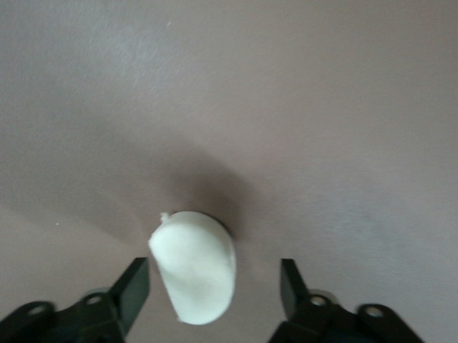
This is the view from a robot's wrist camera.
A grasp on the bun requires a jaw opening of about 4.7cm.
Physically, the bun is about 6.8cm in length.
The bun lies at roughly 15.8cm from the camera.
